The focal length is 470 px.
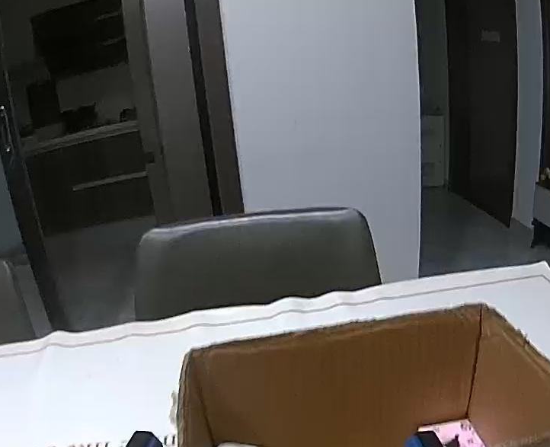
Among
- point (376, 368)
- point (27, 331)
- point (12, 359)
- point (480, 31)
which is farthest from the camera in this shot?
point (480, 31)

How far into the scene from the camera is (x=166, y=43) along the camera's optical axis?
142.9cm

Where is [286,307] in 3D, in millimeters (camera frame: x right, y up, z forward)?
(17, -118, 655)

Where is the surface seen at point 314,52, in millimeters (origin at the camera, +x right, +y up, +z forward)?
(115, 520, 1342)

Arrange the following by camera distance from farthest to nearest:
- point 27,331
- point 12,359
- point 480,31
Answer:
point 480,31 > point 27,331 > point 12,359

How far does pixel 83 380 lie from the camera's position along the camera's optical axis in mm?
534

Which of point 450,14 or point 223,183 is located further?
point 450,14

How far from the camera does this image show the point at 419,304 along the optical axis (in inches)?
24.60

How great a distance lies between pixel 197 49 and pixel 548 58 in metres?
1.918

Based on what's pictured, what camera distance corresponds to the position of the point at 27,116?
3.292 meters

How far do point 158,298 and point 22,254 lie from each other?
115.1cm

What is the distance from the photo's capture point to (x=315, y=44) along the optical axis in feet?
4.383

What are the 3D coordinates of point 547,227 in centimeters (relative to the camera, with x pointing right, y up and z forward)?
(150.1, 4.3, 229.8)

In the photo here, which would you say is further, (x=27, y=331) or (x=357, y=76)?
(x=357, y=76)

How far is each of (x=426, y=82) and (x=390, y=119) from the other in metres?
2.359

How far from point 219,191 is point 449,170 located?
2670mm

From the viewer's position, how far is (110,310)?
2.161m

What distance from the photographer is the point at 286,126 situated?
1.410 meters

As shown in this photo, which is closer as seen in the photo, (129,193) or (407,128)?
(407,128)

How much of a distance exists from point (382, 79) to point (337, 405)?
1.239 m

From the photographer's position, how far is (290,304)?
65.9 centimetres

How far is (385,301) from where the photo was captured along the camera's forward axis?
64.5 centimetres

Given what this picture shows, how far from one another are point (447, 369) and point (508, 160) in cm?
277.5
